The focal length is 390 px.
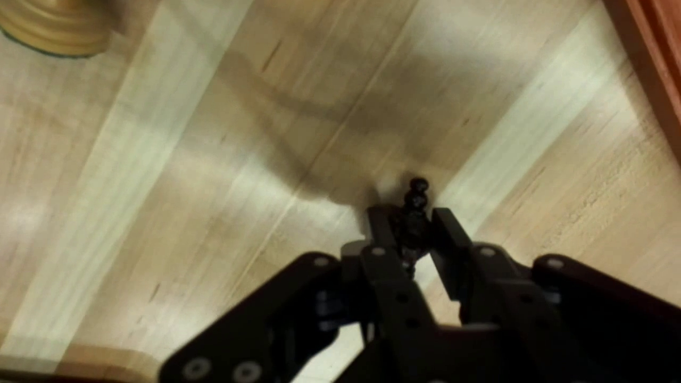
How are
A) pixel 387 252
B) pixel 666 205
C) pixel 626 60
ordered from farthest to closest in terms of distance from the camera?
pixel 666 205, pixel 626 60, pixel 387 252

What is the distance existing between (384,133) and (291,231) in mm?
59

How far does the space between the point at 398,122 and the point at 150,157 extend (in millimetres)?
100

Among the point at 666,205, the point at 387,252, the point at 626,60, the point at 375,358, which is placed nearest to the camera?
the point at 375,358

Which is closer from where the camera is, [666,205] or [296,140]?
[296,140]

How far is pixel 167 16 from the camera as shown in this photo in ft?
0.45

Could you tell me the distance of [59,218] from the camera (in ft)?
0.54

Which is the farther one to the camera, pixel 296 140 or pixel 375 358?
pixel 296 140

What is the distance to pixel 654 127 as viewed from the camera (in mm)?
163

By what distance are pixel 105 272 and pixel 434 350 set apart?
15.9 cm

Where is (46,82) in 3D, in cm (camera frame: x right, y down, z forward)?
(-10.8, -4.0, 14.4)

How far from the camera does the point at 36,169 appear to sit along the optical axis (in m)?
0.16

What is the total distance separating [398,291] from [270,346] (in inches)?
1.31

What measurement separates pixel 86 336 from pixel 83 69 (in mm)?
126

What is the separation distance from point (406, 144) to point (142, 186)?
11.0cm

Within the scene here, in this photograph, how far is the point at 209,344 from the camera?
0.280 ft

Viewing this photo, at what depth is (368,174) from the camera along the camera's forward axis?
0.16 meters

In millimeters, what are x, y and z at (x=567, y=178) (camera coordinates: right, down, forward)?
(99, -6, 170)

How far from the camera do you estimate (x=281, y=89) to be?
150mm

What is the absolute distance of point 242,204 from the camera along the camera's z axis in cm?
16.6

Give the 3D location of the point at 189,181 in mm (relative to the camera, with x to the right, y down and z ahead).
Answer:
(-63, -4, 161)

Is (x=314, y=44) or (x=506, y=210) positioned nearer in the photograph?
(x=314, y=44)

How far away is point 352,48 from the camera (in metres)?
0.14
